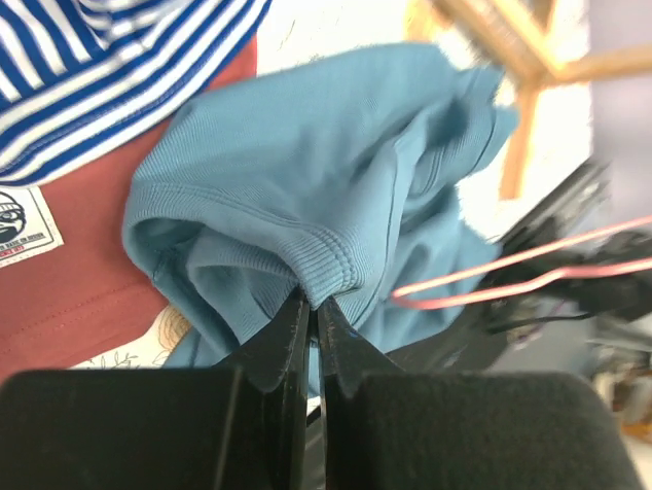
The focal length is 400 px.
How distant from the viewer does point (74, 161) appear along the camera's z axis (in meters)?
0.18

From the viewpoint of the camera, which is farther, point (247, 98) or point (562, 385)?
point (247, 98)

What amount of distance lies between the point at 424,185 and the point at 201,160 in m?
0.17

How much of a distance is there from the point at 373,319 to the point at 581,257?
0.30 meters

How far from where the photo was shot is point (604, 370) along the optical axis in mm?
752

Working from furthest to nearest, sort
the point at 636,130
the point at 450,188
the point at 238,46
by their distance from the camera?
the point at 636,130, the point at 450,188, the point at 238,46

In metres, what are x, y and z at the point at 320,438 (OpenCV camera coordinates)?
(-0.001, 0.026, 0.053)

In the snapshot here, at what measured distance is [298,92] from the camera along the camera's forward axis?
245 mm

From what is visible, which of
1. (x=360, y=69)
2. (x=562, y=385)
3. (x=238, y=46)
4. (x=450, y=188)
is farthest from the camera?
(x=450, y=188)

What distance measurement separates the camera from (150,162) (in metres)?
0.19

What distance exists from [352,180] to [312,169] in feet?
0.09

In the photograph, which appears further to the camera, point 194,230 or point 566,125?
point 566,125

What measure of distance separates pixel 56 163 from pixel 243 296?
0.334 ft

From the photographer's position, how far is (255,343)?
0.09 m

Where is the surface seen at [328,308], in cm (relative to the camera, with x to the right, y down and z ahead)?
(0.1, 1.9, 11.9)

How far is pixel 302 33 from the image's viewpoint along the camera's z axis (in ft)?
0.86

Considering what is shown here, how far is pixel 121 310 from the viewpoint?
202mm

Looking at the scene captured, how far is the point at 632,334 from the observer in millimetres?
701

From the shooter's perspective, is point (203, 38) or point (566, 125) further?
point (566, 125)

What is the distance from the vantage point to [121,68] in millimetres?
180

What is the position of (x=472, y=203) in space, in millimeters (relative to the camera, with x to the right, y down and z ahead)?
(151, -43, 419)

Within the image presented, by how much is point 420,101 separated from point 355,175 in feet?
0.32

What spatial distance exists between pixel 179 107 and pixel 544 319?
1.587 ft
